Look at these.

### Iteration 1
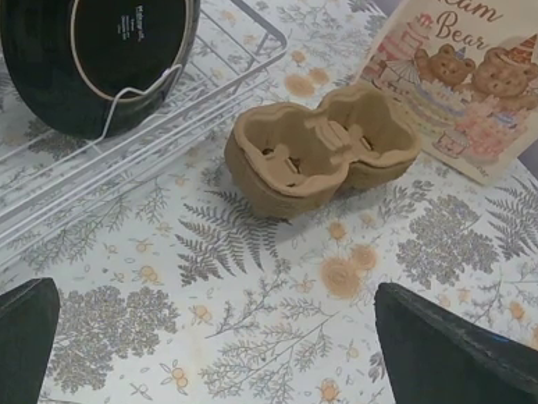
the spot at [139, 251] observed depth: 19 inches

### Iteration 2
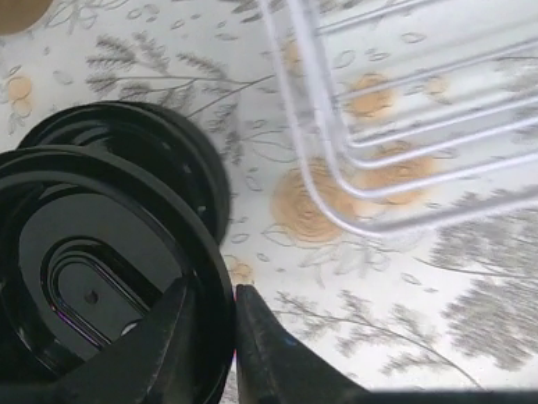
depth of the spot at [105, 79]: 10 inches
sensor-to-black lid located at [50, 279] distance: 6 inches
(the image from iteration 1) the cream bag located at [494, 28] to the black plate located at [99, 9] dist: 15 inches
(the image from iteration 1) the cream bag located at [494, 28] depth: 22 inches

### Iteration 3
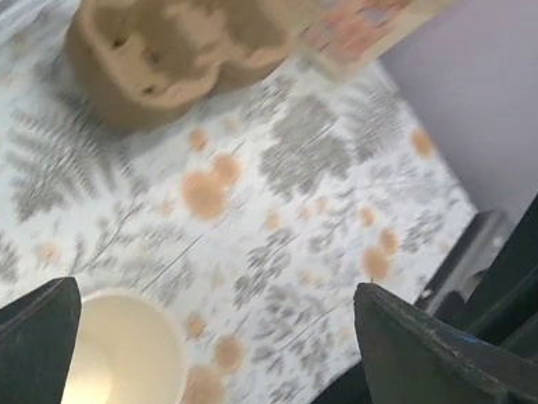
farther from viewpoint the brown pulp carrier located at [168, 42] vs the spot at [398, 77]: the spot at [398, 77]
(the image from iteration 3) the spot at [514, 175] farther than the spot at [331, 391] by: 23 inches
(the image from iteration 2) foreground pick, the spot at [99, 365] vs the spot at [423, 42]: the spot at [99, 365]

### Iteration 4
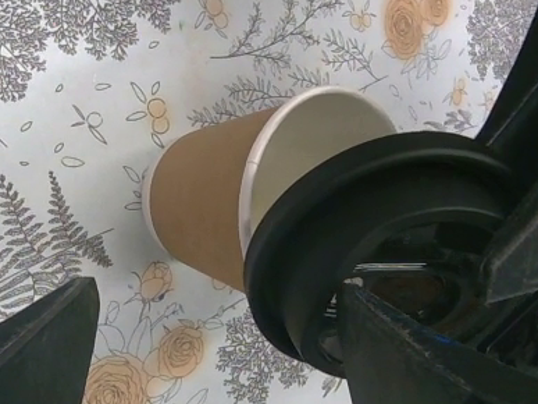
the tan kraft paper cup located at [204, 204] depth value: 7 inches
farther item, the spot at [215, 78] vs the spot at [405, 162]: the spot at [215, 78]

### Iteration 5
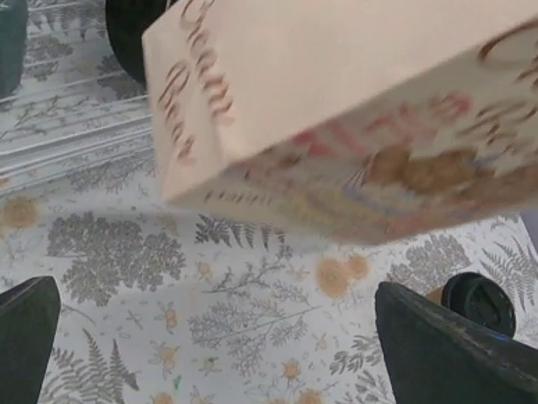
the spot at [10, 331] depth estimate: 4 inches
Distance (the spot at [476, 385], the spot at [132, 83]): 22 inches
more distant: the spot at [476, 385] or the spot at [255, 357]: the spot at [255, 357]
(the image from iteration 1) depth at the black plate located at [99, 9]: 17 inches
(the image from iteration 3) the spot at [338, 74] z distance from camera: 26 inches
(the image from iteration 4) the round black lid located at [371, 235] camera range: 5 inches
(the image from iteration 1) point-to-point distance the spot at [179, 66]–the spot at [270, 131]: 4 inches
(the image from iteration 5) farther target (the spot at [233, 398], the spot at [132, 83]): the spot at [132, 83]
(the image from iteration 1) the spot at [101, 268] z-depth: 18 inches
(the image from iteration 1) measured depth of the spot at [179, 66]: 20 inches
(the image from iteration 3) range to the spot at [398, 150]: 28 inches
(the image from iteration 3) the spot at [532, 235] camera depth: 9 inches
